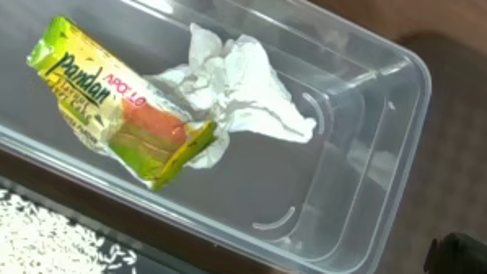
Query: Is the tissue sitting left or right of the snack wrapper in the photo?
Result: right
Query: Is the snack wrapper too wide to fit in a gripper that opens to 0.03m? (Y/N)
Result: Y
